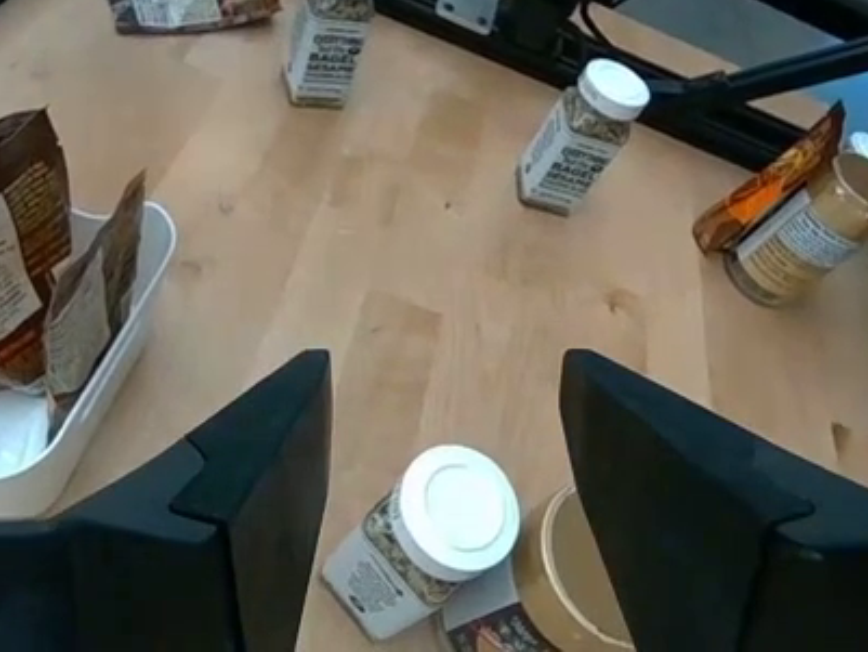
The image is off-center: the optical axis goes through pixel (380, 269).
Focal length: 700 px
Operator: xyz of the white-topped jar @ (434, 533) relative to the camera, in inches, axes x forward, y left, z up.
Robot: (9.2, -0.7, -3.5)
